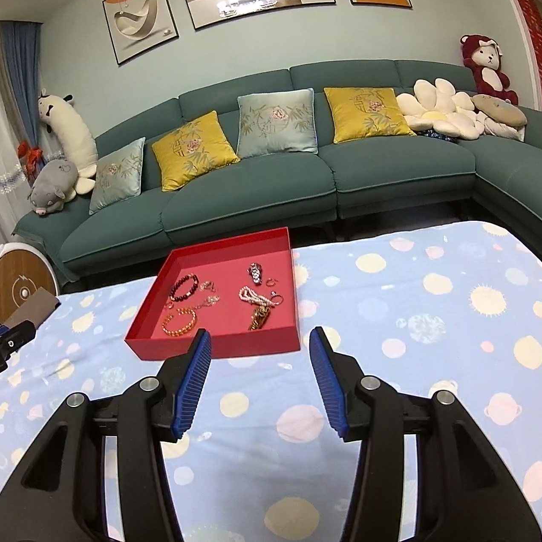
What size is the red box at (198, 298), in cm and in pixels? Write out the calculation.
Physical size: about 24.9 cm
Edges: (141, 304), (295, 289)
Size in the image = sqrt((295 - 141)^2 + (304 - 289)^2) = 155 px
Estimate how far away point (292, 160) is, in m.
1.05
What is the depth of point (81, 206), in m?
1.33
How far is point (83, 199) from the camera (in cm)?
135.4
